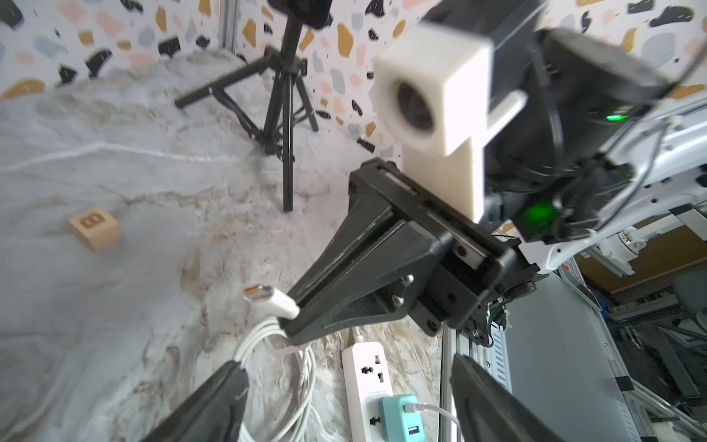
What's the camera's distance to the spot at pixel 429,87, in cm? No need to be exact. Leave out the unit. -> 7
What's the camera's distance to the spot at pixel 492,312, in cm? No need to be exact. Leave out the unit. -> 50
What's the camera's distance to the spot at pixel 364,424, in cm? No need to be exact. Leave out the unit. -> 28
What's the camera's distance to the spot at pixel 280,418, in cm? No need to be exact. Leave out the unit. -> 27
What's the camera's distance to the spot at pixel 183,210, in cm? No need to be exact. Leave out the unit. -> 35
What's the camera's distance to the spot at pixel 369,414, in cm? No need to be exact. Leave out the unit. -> 28
